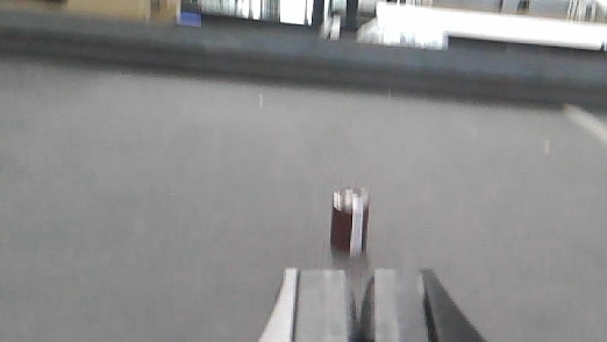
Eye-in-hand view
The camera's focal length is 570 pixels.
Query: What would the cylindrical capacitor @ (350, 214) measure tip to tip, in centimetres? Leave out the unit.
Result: 5.1
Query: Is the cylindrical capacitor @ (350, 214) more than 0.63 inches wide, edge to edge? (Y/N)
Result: Y
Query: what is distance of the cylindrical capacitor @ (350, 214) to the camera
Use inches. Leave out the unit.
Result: 17.6
